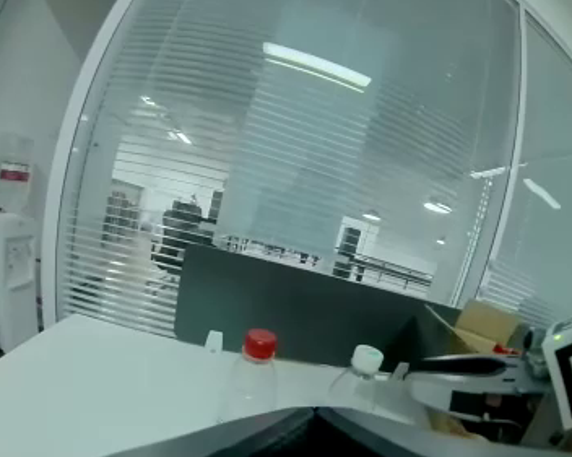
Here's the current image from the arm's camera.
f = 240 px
Prompt: I need to know if the red cap at (260, 340) is closer than 0.09 meters to the camera. Yes or no?
Response: No.

Prompt: For the log: distance between the pale green cap at (368, 358) and the red cap at (260, 340) in m? Number only.
Response: 0.118

Prompt: Is pixel (220, 339) or is the pale green cap at (368, 358) the farther one from the camera?
Response: pixel (220, 339)

Prompt: Depth-wise, pixel (220, 150) or pixel (223, 368): which comes first?
Response: pixel (223, 368)

Prompt: How far is pixel (512, 270) away from pixel (506, 257) in m? Number only.
Response: 0.069

Prompt: Give the depth of pixel (512, 270) relative to the camera. Give it in m. Number only.
Response: 0.657

Prompt: Say whether pixel (506, 257) is located less than 1 meter from the camera that shot this. Yes or no?
Response: Yes.

